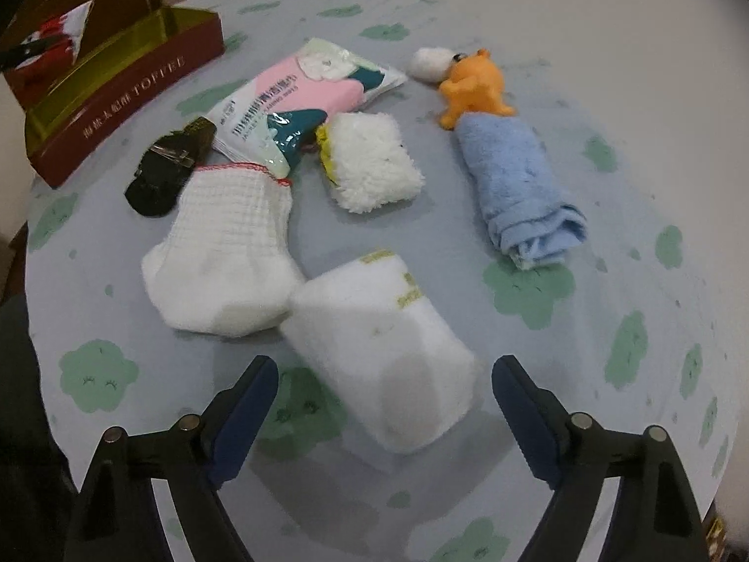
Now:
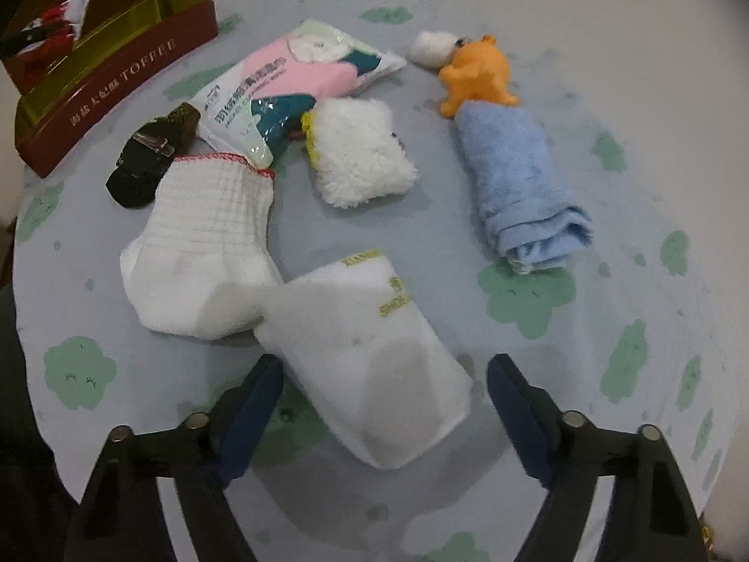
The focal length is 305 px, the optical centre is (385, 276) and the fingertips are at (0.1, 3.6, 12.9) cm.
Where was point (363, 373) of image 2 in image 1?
[380, 364]
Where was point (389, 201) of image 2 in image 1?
[399, 206]
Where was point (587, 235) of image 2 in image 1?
[582, 230]
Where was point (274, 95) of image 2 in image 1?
[289, 110]
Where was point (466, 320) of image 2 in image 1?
[474, 314]
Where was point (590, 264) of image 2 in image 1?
[587, 260]
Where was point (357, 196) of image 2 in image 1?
[371, 201]
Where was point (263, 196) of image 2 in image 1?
[283, 203]
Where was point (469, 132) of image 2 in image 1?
[468, 141]
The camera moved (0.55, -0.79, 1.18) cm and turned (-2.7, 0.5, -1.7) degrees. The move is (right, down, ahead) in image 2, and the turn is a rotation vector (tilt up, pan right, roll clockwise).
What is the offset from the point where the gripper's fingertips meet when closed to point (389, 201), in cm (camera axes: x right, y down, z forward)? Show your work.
Match in image 1: (399, 206)
Lens distortion: small
Corrected for the turn = (399, 206) rotated by (2.7, -0.5, 1.7) degrees = (399, 191)
Parallax in x = 399 - 389 = 10 px
Pixels from centre = 399 - 385 = 14 px
Depth = (focal length * move right - pixels from centre * move ahead) / parallax = (305 * 0.55 - 14 * 1.18) / 10 = (167.75 - 16.52) / 10 = 151.23 / 10 = 15.1 cm
Right of the camera = (x - centre x) * depth / focal length = (389 - 385) * 15.1 / 305 = 0.2 cm
Down from the camera = (y - centre y) * depth / focal length = (201 - 276) * 15.1 / 305 = -3.7 cm
Offset = (right, down, depth) - fingertips = (0.2, -3.7, 15.1) - (0.1, 3.6, 12.9) = (0.1, -7.3, 2.2) cm
Between the fingers? no
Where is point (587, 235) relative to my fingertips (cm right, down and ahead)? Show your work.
Match in image 1: (582, 230)
Lens distortion: too large to triangulate
Estimated depth: about 14.1 cm
Right of the camera: about 11.2 cm
Down from the camera: about -2.3 cm
Offset = (right, down, depth) - fingertips = (11.2, -2.3, 14.1) - (0.1, 3.6, 12.9) = (11.1, -5.9, 1.2) cm
Between the fingers? no
